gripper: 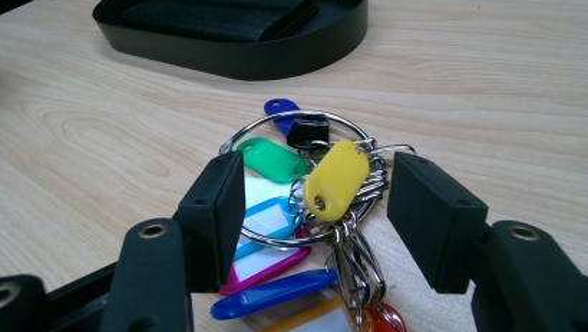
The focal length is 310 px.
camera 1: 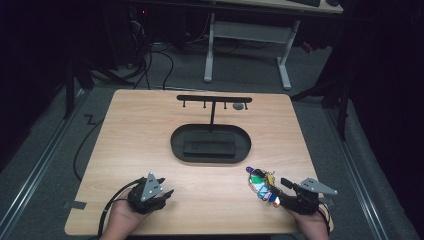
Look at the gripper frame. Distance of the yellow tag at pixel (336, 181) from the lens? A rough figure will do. 5 in
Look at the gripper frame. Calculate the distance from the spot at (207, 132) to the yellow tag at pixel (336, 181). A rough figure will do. 4 in
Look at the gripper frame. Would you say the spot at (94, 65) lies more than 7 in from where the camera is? yep
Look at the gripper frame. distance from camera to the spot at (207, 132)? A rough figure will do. 8 in
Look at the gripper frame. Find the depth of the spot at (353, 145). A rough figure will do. 6 in
